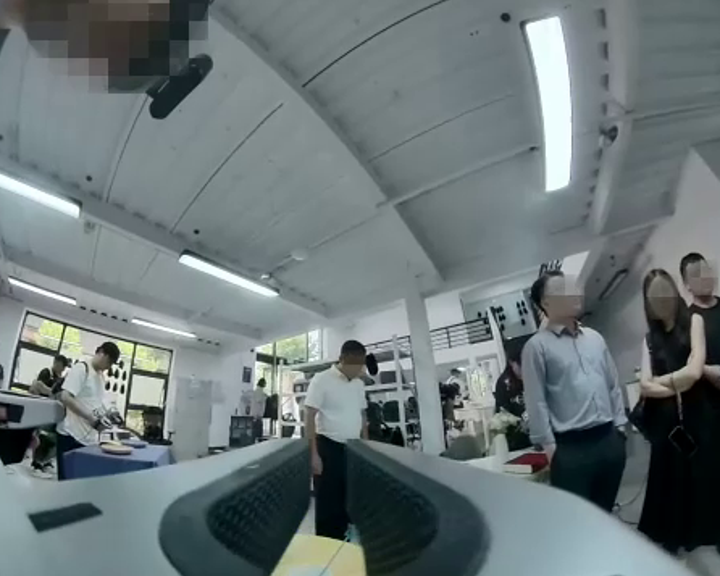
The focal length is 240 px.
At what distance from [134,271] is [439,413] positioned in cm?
452.1

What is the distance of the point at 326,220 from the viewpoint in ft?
7.807

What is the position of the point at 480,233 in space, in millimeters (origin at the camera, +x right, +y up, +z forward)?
(1364, 638, 2670)

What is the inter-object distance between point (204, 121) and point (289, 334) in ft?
12.737

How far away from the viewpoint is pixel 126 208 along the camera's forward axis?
1.764 meters

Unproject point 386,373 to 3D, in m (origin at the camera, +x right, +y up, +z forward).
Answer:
(0.335, -1.027, 2.830)

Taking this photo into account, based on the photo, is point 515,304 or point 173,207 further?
point 515,304

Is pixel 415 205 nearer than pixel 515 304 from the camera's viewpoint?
Yes

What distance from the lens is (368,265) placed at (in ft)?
10.342

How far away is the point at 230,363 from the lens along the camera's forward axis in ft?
18.418

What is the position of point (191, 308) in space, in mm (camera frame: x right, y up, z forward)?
(-3042, -319, 3800)

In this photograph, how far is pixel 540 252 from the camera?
2.684m

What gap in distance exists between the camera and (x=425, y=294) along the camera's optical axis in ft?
11.094

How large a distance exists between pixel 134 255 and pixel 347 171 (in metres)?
2.785

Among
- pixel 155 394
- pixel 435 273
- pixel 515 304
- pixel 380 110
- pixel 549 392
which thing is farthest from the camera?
pixel 515 304

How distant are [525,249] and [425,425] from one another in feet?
8.174

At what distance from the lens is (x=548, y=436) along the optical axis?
840 millimetres

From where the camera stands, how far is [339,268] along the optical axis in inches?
124.39

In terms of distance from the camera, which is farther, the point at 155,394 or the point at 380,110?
the point at 155,394

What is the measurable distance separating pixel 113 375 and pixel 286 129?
588.1cm

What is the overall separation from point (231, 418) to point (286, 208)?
5.528 m

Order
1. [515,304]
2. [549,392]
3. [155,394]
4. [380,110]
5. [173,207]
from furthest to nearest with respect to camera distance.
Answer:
[515,304] → [155,394] → [173,207] → [380,110] → [549,392]

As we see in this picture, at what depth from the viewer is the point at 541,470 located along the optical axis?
0.932 meters
